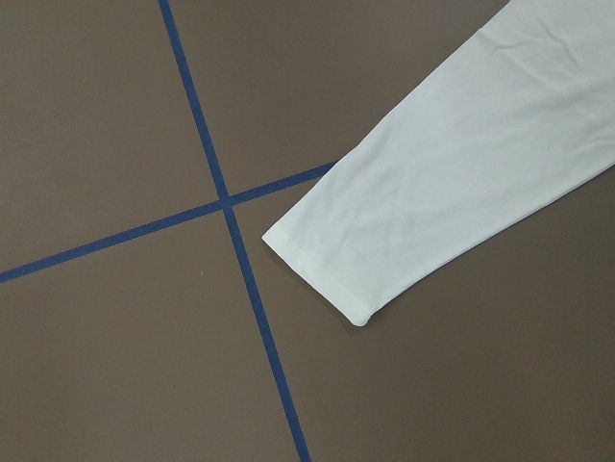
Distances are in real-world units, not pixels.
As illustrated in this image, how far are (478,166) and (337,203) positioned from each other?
0.139m

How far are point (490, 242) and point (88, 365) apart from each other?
402mm

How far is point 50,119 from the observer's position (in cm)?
45.8

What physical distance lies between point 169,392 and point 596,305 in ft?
1.331

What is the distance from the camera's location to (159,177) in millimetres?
446

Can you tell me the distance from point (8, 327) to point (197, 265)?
198mm

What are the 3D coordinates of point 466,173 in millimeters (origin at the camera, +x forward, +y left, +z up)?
(428, -152, 57)

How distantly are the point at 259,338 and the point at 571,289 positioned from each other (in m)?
0.293

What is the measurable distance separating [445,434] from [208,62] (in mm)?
426

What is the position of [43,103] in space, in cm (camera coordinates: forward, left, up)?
(46.0, 27.3, 13.4)

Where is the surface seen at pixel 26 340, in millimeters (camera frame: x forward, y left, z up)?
(437, 276, -104)

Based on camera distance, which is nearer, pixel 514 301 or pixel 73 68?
pixel 514 301

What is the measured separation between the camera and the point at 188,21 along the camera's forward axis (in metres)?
0.460

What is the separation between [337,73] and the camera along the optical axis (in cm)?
44.6

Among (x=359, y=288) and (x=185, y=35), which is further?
(x=185, y=35)

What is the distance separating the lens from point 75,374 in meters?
0.431

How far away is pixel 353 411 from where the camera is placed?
41.3 centimetres

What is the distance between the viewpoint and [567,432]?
1.314 ft

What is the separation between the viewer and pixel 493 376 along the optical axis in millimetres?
409

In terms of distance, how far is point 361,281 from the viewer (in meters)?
0.423
